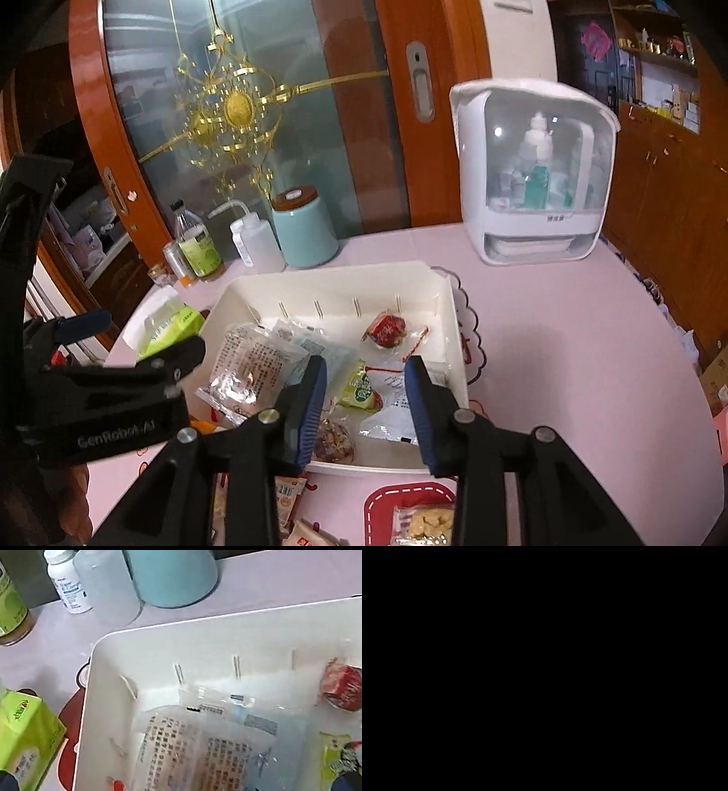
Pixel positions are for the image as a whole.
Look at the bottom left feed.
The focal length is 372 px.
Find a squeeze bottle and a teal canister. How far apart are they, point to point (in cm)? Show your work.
Squeeze bottle: pixel (107, 575), depth ≈ 43.4 cm
Teal canister: pixel (167, 551), depth ≈ 41.9 cm
Gap across the image ≈ 7.7 cm
Depth gap = 43.4 - 41.9 = 1.5 cm
Total distance = √(gap across the image² + depth gap²) = √(7.7² + 1.5²) = 7.8 cm
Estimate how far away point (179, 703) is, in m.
0.39
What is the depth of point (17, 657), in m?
0.50
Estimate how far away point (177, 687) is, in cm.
39.6
